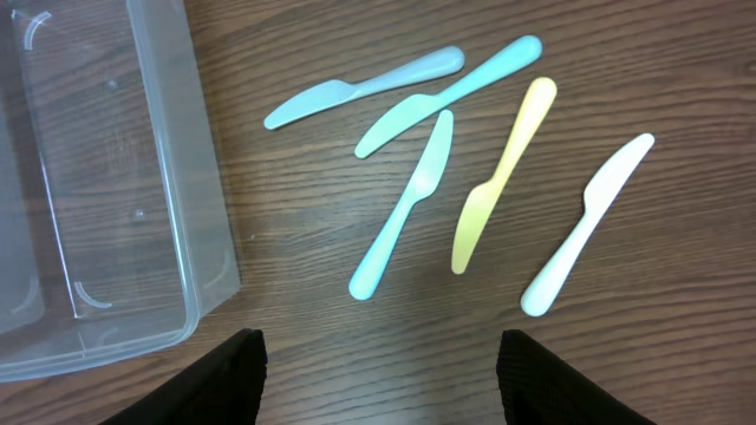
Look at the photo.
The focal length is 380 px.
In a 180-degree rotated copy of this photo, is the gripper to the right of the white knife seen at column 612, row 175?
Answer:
Yes
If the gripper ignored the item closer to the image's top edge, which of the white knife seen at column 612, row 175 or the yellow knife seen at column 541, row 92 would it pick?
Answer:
The white knife
